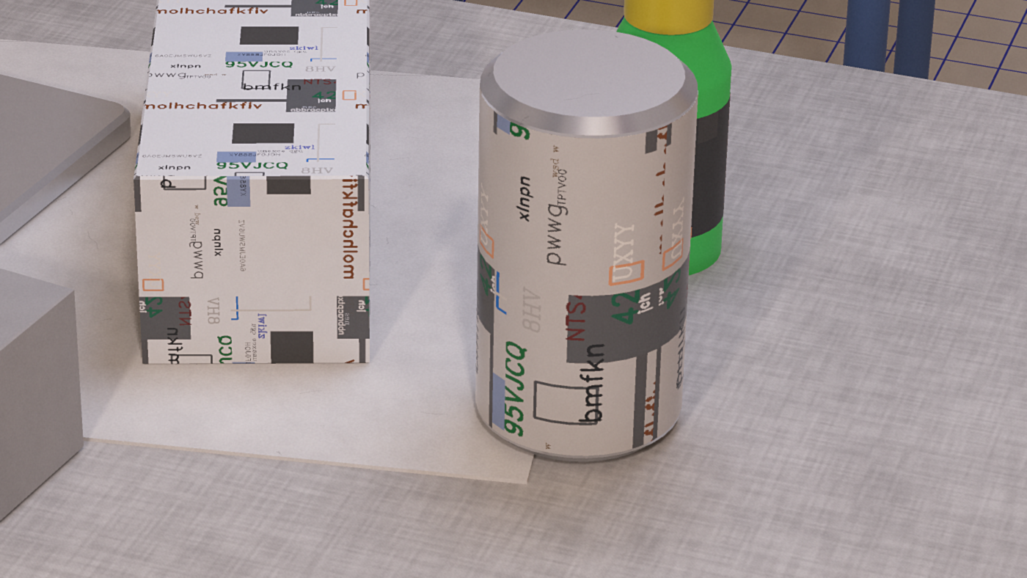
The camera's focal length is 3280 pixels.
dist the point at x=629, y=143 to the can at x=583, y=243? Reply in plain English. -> The distance separating the point at x=629, y=143 and the can at x=583, y=243 is roughly 1.4 inches.
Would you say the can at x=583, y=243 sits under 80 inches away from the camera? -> yes
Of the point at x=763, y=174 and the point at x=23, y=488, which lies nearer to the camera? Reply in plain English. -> Of the point at x=23, y=488 and the point at x=763, y=174, the one nearer the lens is the point at x=23, y=488.
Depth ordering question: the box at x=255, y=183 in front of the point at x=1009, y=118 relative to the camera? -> yes
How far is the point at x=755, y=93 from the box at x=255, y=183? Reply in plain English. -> The Euclidean distance from the point at x=755, y=93 to the box at x=255, y=183 measures 10.8 inches.
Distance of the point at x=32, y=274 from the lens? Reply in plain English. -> In this image, the depth of the point at x=32, y=274 is roughly 44.1 inches.
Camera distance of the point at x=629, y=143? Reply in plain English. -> The camera sees the point at x=629, y=143 at a depth of 38.0 inches.
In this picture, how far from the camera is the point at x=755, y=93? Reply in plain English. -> The point at x=755, y=93 lies at roughly 49.1 inches from the camera.
